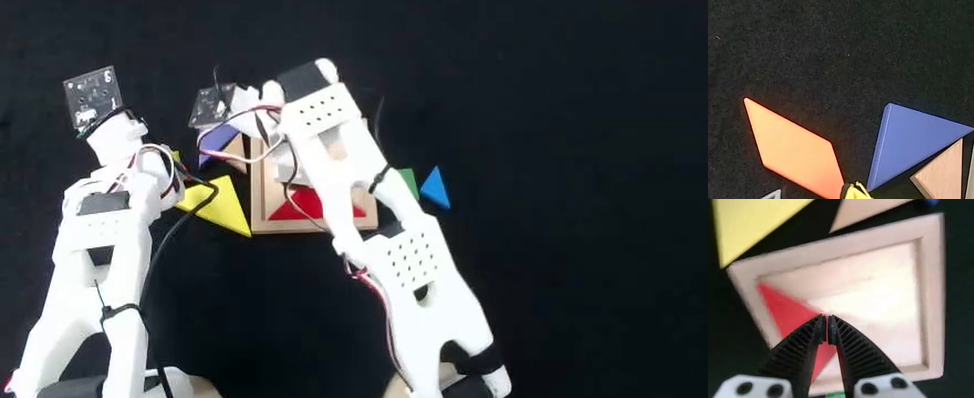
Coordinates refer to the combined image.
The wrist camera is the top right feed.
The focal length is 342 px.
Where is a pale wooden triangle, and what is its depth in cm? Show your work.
Position in the image: (944, 182)
Edges: (914, 184), (961, 185)
Size in the image = sqrt((961 - 914)^2 + (185 - 184)^2) = 47 px
Physical size ≈ 2.3 cm
Distance from the camera = focal length * physical size / size in the image = 342 * 2.3 / 47 = 16.7 cm
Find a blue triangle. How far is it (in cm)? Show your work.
Position in the image: (910, 141)
Edges: (887, 104), (921, 160)
Size in the image = sqrt((921 - 887)^2 + (160 - 104)^2) = 66 px
Physical size ≈ 3.3 cm
Distance from the camera = focal length * physical size / size in the image = 342 * 3.3 / 66 = 17.1 cm
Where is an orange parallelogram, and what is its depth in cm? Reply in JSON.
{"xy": [797, 152], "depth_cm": 17.1}
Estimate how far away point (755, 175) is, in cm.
17.0
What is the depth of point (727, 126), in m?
0.17
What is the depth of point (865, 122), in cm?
18.1
